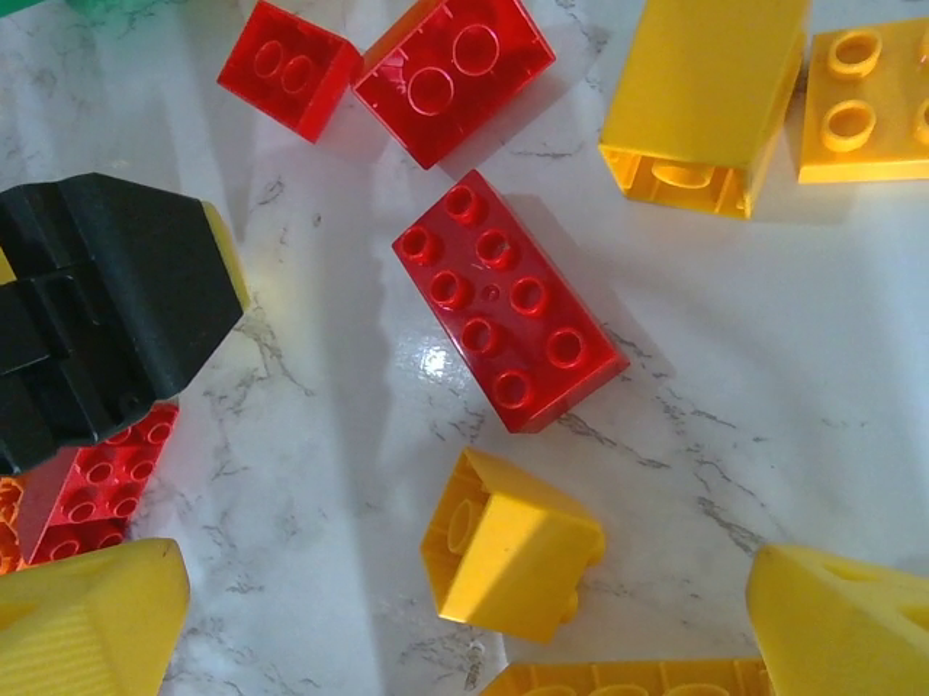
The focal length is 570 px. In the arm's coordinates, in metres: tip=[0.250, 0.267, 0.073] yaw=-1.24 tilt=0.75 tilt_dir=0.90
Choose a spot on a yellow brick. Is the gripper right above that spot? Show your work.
Yellow brick: at (511, 558)
Going straight down, the gripper lands at: (545, 543)
Offset right in the picture: about -0.008 m
Offset up in the picture: about -0.004 m
Picture right, in the arm's axes = (cos(yaw), sin(yaw)) = (cos(-1.24), sin(-1.24)) = (0.325, -0.946)
Picture up, in the arm's axes = (-sin(yaw), cos(yaw)) = (0.946, 0.325)
Move = offset right * picture right + offset up * picture up = -0.008 * (0.325, -0.946) + (-0.004) * (0.946, 0.325) = (-0.006, 0.006) m
New position = tip + move = (0.250, 0.267) + (-0.006, 0.006) = (0.244, 0.273) m
Length of the move = sqrt((-0.006)^2 + 0.006^2) = 0.008 m
Lined up (within 0.02 m)? 0.008 < 0.02, so yes
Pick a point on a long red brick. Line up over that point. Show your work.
Long red brick: at (508, 297)
Going straight down, the gripper lands at: (545, 543)
Offset right in the picture: about -0.008 m
Offset up in the picture: about 0.057 m
Picture right, in the arm's axes = (cos(yaw), sin(yaw)) = (cos(-1.24), sin(-1.24)) = (0.325, -0.946)
Picture up, in the arm's axes = (-sin(yaw), cos(yaw)) = (0.946, 0.325)
Move = offset right * picture right + offset up * picture up = -0.008 * (0.325, -0.946) + 0.057 * (0.946, 0.325) = (0.051, 0.026) m
New position = tip + move = (0.250, 0.267) + (0.051, 0.026) = (0.301, 0.293) m
Length of the move = sqrt(0.051^2 + 0.026^2) = 0.057 m
Lined up before the move (within 0.02 m)? 0.057 >= 0.02, so no
